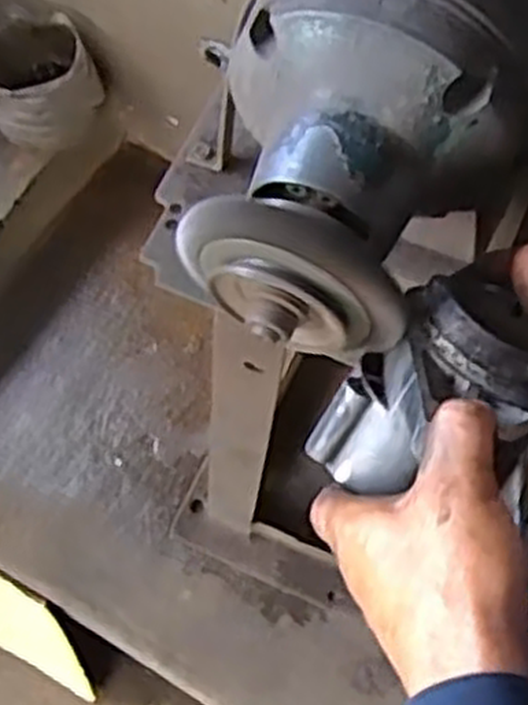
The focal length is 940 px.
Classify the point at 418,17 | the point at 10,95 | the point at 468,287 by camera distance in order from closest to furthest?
the point at 418,17
the point at 468,287
the point at 10,95

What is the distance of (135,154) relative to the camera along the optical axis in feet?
5.113

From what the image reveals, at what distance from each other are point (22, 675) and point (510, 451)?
73.08 inches

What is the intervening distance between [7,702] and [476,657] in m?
1.916

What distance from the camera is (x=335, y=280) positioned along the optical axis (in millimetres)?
421

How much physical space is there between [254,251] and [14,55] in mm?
1161

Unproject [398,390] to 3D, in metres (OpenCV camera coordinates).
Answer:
(0.063, 0.018, 0.438)

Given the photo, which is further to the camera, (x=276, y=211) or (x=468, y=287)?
(x=468, y=287)

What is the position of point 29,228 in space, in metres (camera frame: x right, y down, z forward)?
(-0.359, -0.190, 1.432)

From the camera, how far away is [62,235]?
1460 mm

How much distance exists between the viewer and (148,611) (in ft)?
4.258

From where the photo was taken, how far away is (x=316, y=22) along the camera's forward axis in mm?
433

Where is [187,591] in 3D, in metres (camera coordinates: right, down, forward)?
(-0.107, 0.332, 1.306)

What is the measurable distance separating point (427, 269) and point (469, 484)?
0.267 meters

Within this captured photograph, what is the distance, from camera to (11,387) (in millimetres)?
1413

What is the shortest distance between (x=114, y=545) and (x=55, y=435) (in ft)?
0.610

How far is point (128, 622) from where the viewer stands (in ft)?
4.246

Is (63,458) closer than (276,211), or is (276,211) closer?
(276,211)

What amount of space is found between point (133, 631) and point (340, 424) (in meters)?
0.934

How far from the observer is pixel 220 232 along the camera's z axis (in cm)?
42.5

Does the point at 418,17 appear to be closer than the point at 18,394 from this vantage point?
Yes

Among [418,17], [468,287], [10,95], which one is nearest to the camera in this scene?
[418,17]

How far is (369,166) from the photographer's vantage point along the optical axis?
0.443 metres
